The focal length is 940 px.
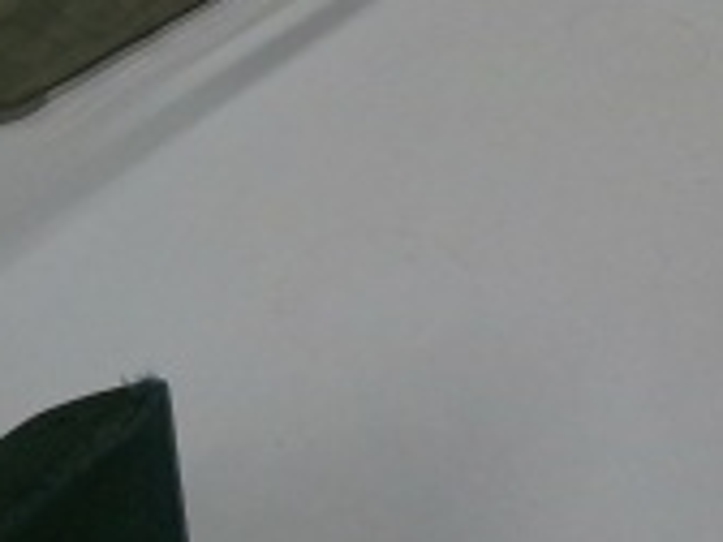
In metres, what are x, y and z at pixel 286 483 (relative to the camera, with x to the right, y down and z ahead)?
(-0.012, 0.036, 0.159)

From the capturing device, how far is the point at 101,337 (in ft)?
0.60

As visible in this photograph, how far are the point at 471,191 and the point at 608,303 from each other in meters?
0.04

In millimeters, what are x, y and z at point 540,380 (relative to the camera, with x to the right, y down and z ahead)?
(34, 21, 173)

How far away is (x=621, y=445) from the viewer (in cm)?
16.2

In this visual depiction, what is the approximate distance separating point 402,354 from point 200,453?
40 millimetres

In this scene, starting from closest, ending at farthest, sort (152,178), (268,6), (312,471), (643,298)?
(312,471) < (643,298) < (152,178) < (268,6)

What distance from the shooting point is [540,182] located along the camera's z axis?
0.21 m

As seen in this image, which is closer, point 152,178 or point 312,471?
point 312,471

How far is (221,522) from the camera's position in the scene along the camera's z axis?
155 millimetres

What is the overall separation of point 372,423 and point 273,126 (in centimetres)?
8.9

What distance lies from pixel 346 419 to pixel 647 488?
0.06 m

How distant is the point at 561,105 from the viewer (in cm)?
23.5

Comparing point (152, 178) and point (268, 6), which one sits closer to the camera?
point (152, 178)

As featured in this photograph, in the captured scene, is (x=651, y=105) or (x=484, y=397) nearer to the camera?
(x=484, y=397)

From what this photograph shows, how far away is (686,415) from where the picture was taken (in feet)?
0.55

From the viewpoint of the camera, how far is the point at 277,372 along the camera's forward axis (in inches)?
6.96

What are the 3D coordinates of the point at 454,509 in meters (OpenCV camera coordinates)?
(0.015, 0.040, 0.154)

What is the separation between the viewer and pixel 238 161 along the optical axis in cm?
22.1

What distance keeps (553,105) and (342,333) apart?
3.59 inches

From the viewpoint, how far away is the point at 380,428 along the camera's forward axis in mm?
167

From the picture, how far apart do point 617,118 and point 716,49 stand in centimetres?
5.0

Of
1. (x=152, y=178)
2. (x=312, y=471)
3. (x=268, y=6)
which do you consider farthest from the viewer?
(x=268, y=6)
